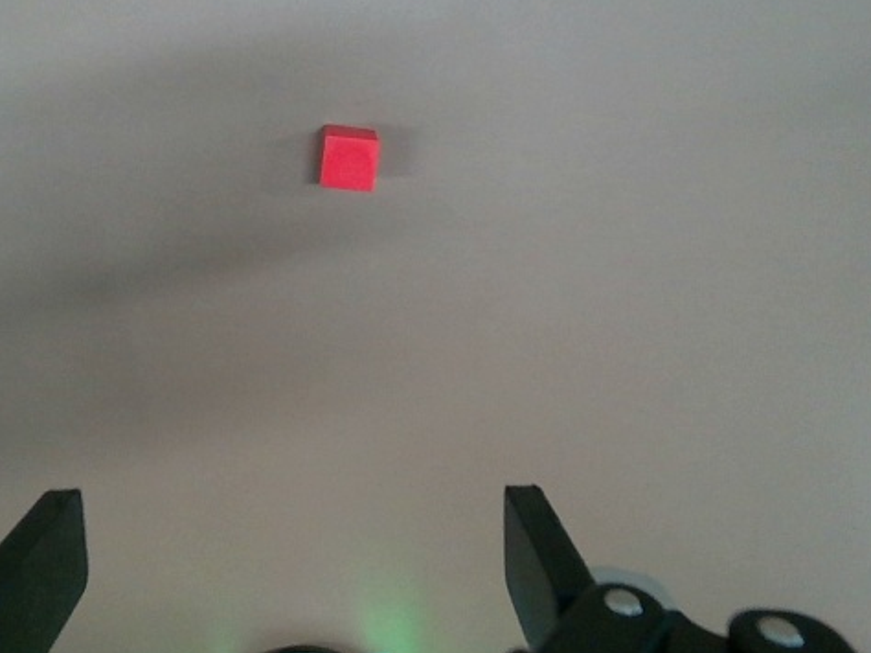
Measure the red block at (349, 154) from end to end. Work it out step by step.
Physical size: about 4.1 cm
Opposite edges: (348, 188), (351, 127)
Size in the image = sqrt((351 - 348)^2 + (188 - 127)^2) = 61 px
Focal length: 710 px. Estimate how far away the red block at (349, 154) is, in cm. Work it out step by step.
Depth = focal length * physical size / size in the image = 710 * 4.1 / 61 = 47.7 cm
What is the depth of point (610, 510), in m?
0.622
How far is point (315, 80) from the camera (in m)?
0.482
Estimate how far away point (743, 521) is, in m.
0.632
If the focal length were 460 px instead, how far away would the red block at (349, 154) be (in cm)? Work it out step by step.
Depth = focal length * physical size / size in the image = 460 * 4.1 / 61 = 30.9 cm
